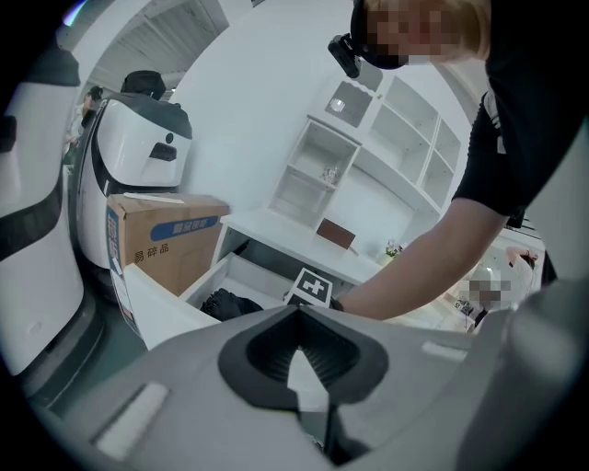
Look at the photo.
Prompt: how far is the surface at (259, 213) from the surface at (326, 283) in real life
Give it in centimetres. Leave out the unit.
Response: 39.1

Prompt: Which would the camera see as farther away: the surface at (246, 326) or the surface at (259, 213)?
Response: surface at (259, 213)

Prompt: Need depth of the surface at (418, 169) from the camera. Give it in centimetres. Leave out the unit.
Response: 60.9

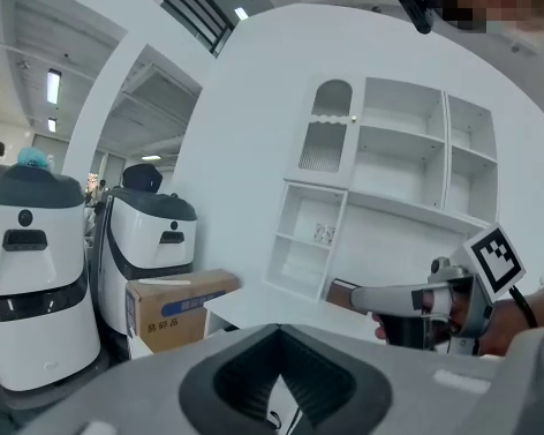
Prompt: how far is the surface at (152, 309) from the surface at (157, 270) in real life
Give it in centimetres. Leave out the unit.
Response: 34.5

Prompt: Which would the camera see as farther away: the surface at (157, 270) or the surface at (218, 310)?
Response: surface at (157, 270)

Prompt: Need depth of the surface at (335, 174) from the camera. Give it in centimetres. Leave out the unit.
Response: 70.2

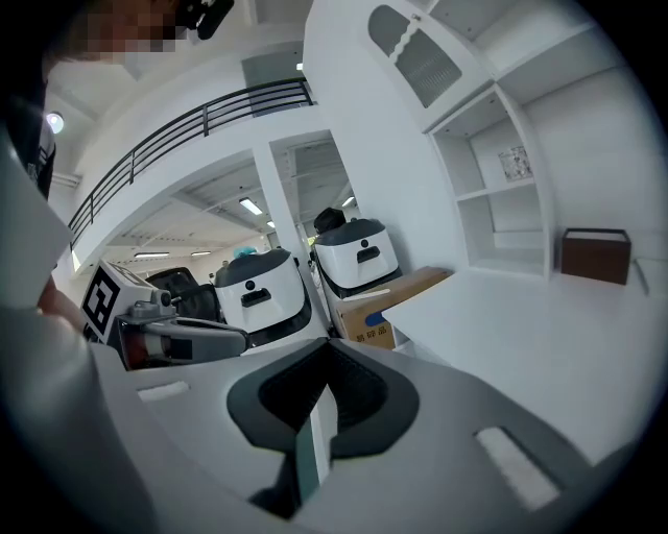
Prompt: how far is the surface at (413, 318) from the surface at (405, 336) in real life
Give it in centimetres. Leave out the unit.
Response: 13.0

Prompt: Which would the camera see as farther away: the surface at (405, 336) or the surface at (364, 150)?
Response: surface at (364, 150)

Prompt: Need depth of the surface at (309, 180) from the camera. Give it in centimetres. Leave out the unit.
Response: 335.1

